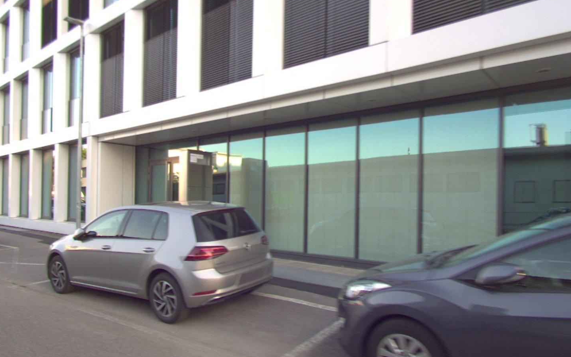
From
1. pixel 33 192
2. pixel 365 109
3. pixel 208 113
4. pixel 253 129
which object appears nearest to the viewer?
pixel 365 109

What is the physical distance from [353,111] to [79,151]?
10611 mm

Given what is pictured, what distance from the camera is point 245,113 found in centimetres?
882

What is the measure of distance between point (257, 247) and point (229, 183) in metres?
5.70

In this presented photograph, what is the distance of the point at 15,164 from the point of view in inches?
709

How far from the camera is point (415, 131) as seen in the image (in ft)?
25.0

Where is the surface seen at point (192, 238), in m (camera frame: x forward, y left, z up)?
(4.73, 1.13, -0.70)

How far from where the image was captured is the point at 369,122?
936cm

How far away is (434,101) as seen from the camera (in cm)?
753

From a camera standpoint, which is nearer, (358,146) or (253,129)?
(358,146)

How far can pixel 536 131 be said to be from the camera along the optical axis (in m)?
6.55

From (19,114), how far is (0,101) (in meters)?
2.88

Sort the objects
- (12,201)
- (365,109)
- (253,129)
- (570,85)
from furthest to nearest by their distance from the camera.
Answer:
(12,201) → (253,129) → (365,109) → (570,85)

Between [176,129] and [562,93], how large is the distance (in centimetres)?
847

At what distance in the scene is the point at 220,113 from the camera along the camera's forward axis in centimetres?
930

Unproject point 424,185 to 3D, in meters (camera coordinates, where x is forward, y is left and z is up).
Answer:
(7.59, -2.59, -0.13)

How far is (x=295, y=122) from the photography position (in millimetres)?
9502

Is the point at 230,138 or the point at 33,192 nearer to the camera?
the point at 230,138

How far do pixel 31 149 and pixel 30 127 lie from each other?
0.97 metres

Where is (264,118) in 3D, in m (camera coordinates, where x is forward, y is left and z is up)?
(9.27, 0.50, 1.36)

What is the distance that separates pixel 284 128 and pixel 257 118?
4.74ft

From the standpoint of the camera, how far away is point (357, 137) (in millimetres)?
8414

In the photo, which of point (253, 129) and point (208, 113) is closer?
point (208, 113)
